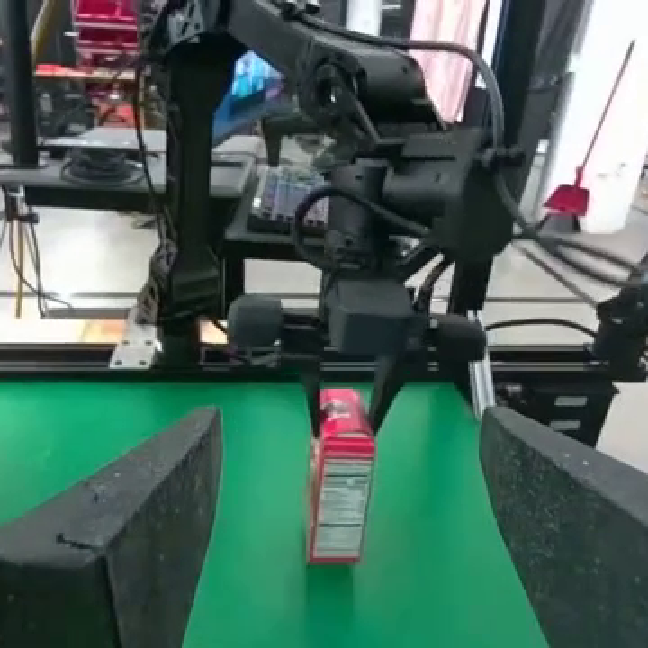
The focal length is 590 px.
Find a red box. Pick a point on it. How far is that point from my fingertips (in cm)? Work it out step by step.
Where the fingertips would meet: pixel (354, 431), depth ≈ 11.0 cm
Red box: pixel (344, 443), depth ≈ 42.7 cm
Forward = object depth - fingertip depth = 42.7 - 11.0 = 31.7 cm
Right of the fingertips ≈ 2.2 cm
Down from the fingertips ≈ 6.4 cm
Straight-line distance = √(forward² + right² + down²) = √(31.7² + 2.2² + 6.4²) = 32.4 cm
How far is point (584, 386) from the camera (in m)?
0.80
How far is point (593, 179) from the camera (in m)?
4.36
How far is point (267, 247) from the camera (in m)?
1.11
